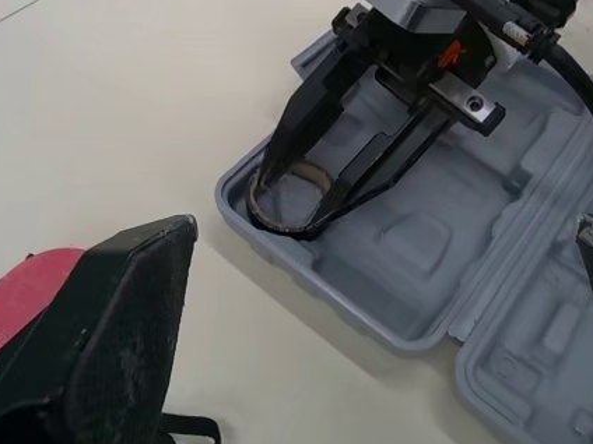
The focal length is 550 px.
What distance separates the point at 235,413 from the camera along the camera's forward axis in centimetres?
22.4

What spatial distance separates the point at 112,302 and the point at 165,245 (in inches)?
0.81

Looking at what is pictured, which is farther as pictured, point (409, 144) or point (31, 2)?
point (31, 2)

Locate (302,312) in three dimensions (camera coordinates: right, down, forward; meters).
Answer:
(0.004, 0.039, 0.243)

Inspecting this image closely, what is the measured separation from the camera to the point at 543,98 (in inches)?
11.53

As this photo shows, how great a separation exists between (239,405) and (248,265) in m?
0.059

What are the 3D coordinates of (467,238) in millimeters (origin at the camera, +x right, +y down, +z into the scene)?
(81, 8, 253)

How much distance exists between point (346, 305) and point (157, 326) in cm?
14.6

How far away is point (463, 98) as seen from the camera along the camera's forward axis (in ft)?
0.708

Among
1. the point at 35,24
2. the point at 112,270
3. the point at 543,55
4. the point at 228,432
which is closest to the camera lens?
the point at 112,270

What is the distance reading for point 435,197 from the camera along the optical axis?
0.265m

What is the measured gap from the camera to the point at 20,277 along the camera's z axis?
22.0 centimetres

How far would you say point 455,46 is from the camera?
0.676 ft

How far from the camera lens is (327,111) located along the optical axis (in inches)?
9.34

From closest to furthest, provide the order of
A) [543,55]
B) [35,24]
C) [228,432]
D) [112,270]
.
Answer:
[112,270]
[543,55]
[228,432]
[35,24]

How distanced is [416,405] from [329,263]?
0.069m

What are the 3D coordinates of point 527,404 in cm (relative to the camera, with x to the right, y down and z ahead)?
(9.2, 7.2, 21.4)

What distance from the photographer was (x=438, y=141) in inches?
10.98

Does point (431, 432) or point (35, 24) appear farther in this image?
point (35, 24)

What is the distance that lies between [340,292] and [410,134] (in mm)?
73

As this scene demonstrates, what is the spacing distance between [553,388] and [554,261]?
56 mm

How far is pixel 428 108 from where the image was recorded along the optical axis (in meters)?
0.225

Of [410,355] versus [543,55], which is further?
[410,355]
